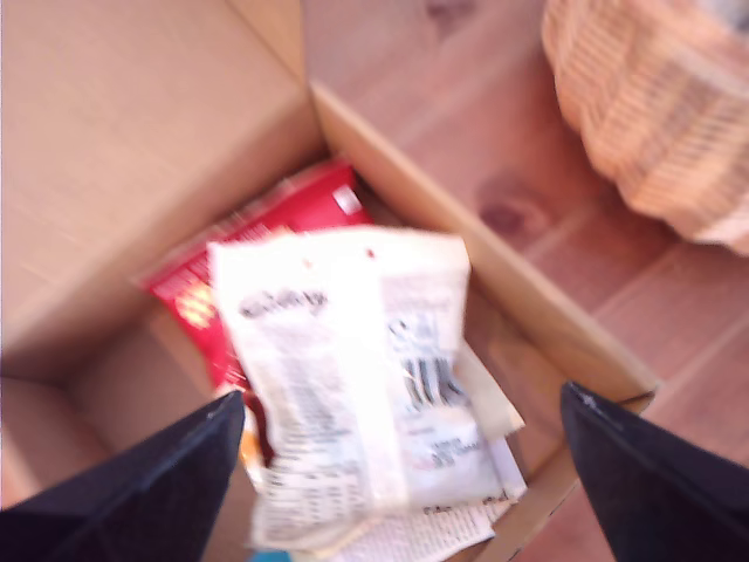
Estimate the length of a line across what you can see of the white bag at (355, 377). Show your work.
Real size ~ 12.8 cm
Edge pixels: (334, 231), (376, 515)
Apparent size = sqrt((376 - 334)**2 + (515 - 231)**2) = 287 px
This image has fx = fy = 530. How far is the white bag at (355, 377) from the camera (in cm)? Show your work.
Depth = focal length * real size / apparent size = 530 * 12.8 / 287 = 23.6 cm
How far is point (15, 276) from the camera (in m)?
0.23
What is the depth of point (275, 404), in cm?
23.6
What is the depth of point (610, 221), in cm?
28.5
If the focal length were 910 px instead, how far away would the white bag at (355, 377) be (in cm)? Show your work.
Depth = focal length * real size / apparent size = 910 * 12.8 / 287 = 40.6 cm
